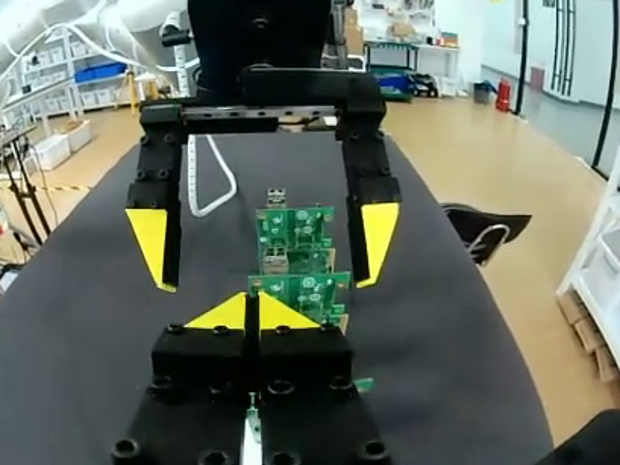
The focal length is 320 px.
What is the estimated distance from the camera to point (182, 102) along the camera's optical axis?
0.152 metres

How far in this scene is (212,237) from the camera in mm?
460

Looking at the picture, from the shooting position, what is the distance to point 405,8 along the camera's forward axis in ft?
9.893

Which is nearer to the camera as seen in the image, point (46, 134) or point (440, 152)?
point (440, 152)

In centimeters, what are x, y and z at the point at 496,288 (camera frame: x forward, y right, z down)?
(129.6, 86.9, 29.0)

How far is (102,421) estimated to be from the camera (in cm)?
21.9

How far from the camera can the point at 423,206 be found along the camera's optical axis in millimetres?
528

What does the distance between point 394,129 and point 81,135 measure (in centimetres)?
323.6

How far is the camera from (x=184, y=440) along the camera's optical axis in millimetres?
53

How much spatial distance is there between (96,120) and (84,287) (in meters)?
4.273

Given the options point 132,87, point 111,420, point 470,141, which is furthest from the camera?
point 132,87

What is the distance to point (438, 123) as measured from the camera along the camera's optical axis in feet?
9.505

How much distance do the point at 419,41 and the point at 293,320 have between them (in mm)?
4145

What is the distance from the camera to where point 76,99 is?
3327 millimetres

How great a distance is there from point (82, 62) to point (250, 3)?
492.1 cm

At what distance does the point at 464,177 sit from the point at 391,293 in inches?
79.12

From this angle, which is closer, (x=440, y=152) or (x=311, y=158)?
(x=311, y=158)

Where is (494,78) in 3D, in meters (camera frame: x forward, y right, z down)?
(3.530, 2.669, -1.976)

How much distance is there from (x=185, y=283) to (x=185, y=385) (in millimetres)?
338

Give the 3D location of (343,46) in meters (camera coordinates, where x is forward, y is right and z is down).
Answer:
(2.026, 0.280, -1.327)

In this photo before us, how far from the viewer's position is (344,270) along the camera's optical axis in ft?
1.354

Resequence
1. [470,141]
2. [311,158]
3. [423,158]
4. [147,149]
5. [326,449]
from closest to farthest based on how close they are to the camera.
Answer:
[326,449], [147,149], [311,158], [423,158], [470,141]

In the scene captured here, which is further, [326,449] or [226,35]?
[226,35]
